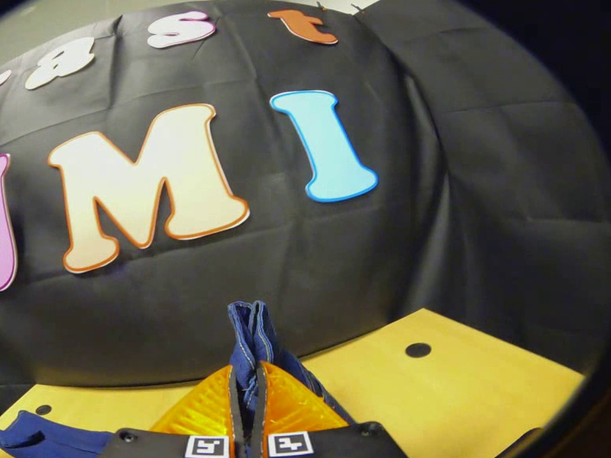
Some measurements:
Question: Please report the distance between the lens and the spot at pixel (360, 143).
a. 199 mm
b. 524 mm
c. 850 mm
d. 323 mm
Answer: b.

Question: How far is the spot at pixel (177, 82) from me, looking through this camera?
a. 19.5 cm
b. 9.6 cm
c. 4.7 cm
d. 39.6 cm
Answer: d.

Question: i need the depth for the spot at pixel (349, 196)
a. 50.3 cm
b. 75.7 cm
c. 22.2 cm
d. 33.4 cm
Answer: a.

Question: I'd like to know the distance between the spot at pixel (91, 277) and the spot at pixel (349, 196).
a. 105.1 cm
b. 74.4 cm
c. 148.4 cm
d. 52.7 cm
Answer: d.

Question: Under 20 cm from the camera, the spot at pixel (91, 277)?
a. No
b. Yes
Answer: a.

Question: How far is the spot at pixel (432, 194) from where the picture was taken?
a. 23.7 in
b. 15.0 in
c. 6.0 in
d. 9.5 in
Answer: a.

